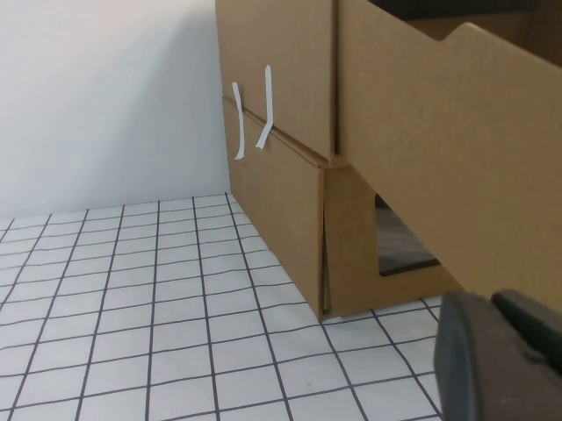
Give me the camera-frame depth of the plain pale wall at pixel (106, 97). 66 cm
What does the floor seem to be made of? Pale square tiles
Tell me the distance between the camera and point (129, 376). 39 cm
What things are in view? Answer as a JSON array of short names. ["floor", "wall", "brown cabinet-like structure", "white strips", "dark grey gripper"]
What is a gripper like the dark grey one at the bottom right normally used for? It is used to grasp and hold things.
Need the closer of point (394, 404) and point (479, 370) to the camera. point (479, 370)
